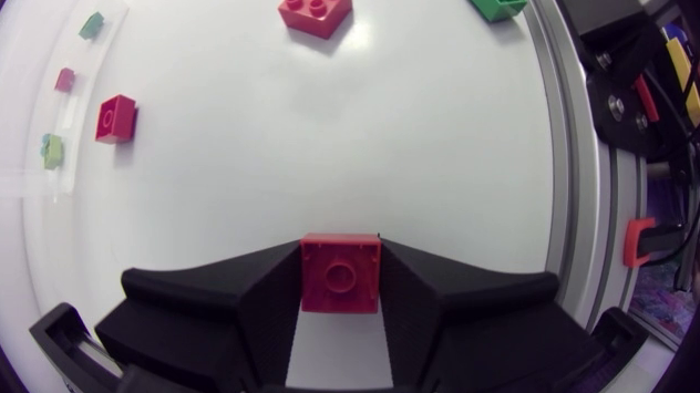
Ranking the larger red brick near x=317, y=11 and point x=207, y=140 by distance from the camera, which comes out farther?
Point x=207, y=140

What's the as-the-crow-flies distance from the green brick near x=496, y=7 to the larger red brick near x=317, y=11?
4.2 in

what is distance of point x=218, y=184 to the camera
5.0 in

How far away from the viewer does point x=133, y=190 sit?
5.2 in

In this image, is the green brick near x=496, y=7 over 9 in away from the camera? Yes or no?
No

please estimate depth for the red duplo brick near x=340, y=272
4.0 in

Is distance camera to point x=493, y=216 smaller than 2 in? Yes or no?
No

